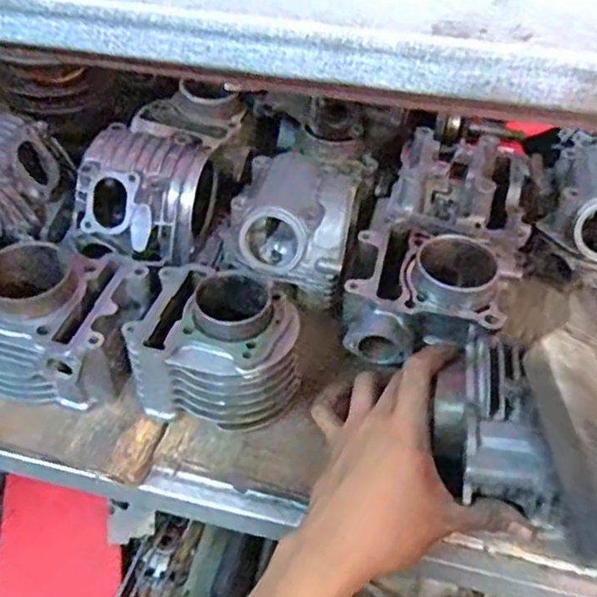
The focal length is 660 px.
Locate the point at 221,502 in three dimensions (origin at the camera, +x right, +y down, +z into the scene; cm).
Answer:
(-5.6, 14.7, 48.6)

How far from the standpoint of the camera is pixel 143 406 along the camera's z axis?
511 mm

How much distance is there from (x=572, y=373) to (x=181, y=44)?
10.79 inches

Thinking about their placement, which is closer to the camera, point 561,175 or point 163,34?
point 163,34

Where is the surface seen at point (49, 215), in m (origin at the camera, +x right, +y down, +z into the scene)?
(-0.231, -0.077, 0.609)

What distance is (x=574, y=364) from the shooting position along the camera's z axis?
14.19 inches

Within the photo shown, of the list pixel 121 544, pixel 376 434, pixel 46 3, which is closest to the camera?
pixel 46 3

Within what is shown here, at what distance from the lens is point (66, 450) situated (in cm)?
49.2

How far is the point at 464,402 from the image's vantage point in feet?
1.427

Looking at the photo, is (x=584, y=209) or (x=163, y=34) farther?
(x=584, y=209)

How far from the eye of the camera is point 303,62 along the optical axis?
18.0cm

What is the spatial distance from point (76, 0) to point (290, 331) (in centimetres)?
32.8

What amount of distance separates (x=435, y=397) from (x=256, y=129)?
1.324 feet

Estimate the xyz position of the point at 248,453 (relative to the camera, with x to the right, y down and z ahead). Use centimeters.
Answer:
(-3.7, 11.4, 49.2)

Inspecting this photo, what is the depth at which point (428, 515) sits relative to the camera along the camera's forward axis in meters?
0.417

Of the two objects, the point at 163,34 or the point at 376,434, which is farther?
the point at 376,434

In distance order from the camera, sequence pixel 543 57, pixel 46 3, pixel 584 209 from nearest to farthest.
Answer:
pixel 543 57 < pixel 46 3 < pixel 584 209

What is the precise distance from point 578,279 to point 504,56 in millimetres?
456

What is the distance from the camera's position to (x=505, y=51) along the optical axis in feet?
0.544

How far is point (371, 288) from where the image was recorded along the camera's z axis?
0.521m

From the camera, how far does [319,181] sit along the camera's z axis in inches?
22.10

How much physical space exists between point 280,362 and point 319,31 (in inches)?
13.10

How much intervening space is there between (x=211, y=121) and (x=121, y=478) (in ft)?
1.186
